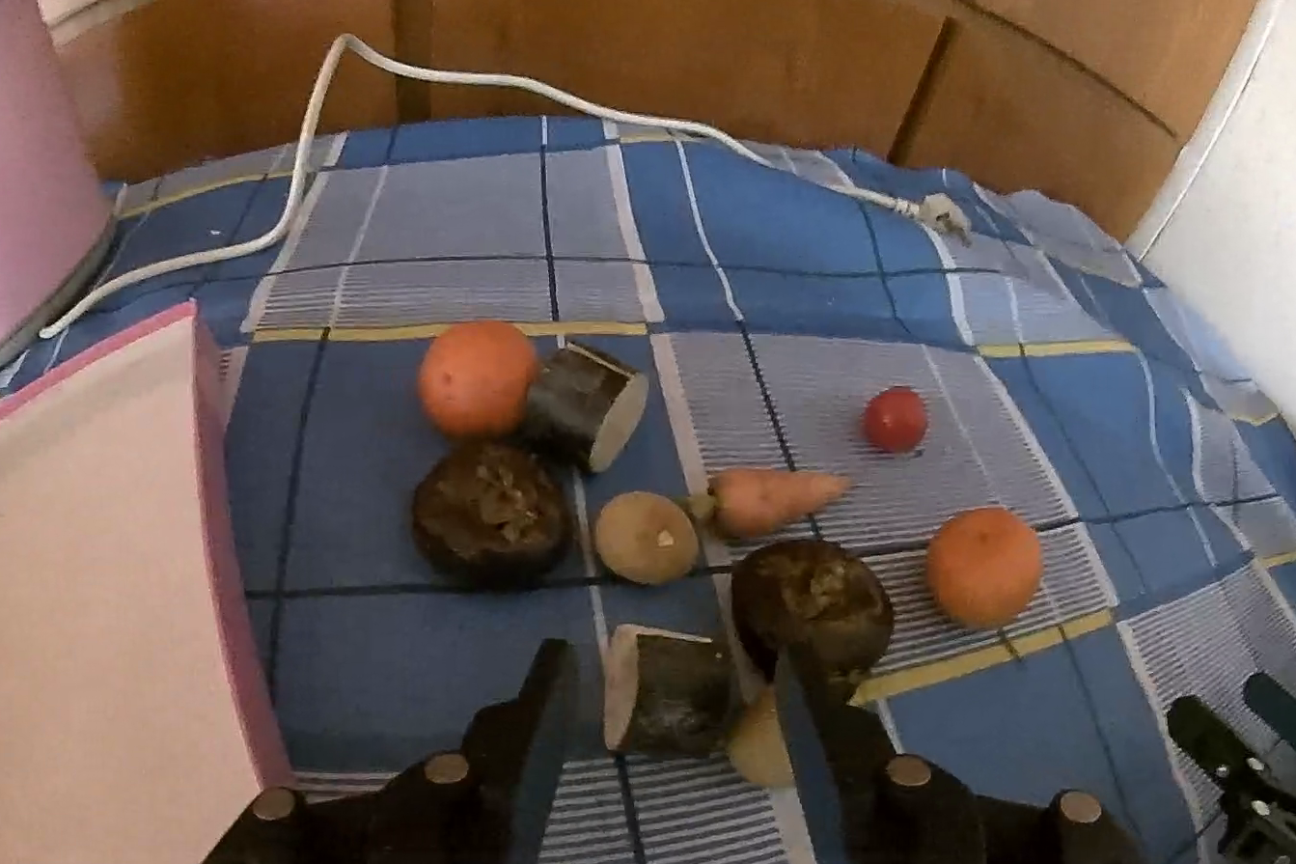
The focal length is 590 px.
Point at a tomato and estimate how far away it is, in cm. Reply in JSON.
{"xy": [894, 418], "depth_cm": 20.8}
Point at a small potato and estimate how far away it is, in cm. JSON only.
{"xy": [761, 744], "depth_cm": 12.9}
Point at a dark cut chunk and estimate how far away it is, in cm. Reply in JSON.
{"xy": [670, 691], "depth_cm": 12.3}
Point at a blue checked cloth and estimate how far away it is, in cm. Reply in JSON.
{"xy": [776, 291], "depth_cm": 26.4}
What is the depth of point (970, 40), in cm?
31.6
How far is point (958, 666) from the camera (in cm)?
17.3
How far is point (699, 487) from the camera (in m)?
0.195
